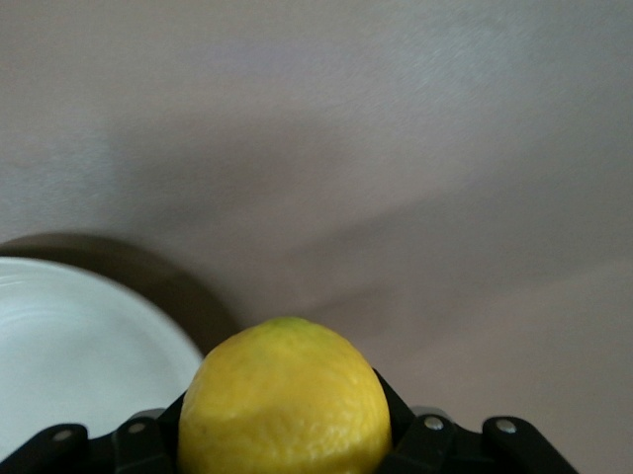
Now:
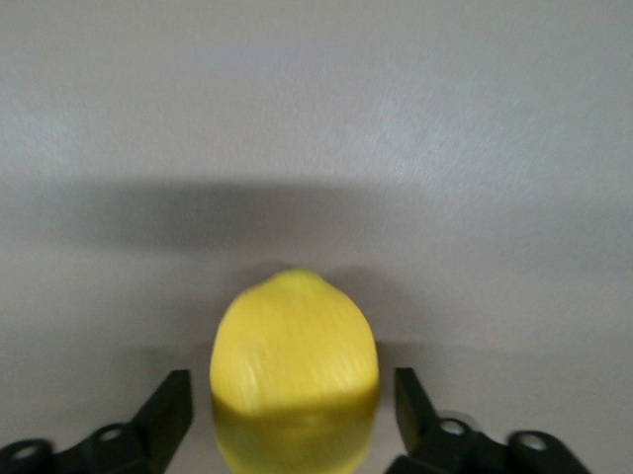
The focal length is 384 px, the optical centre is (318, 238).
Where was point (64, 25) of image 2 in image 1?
[566, 159]
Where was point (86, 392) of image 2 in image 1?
[613, 389]
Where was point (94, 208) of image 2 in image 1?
[603, 272]
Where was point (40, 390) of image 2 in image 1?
[580, 400]
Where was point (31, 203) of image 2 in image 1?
[558, 286]
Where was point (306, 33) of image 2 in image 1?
out of view
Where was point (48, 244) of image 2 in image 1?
[574, 307]
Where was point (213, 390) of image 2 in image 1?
moved
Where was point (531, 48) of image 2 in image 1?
out of view
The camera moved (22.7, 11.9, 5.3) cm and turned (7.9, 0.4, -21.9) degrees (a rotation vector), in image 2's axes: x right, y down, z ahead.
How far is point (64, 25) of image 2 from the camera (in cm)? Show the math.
Match in image 1: (566, 159)
Lens distortion: small
Without the rotation = (566, 159) rotated by (-7.9, -0.4, 21.9) degrees = (563, 308)
Shift in x = 563 - 64 = 499 px
Pixels from centre = 563 - 318 = 245 px
Depth = (focal length · move right - pixels from centre · move ahead) / shift = (384 · 22.7 - 245 · 5.3) / 499 = (8716.8 - 1298.5) / 499 = 7418.3 / 499 = 14.9 cm
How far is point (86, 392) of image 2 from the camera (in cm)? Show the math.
Match in image 1: (613, 389)
Lens distortion: small
Without the rotation = (613, 389) rotated by (-7.9, -0.4, 21.9) degrees = (540, 563)
Shift in x = 540 - 86 = 454 px
Pixels from centre = 540 - 318 = 222 px
Depth = (focal length · move right - pixels from centre · move ahead) / shift = (384 · 22.7 - 222 · 5.3) / 454 = (8716.8 - 1176.6) / 454 = 7540.2 / 454 = 16.6 cm
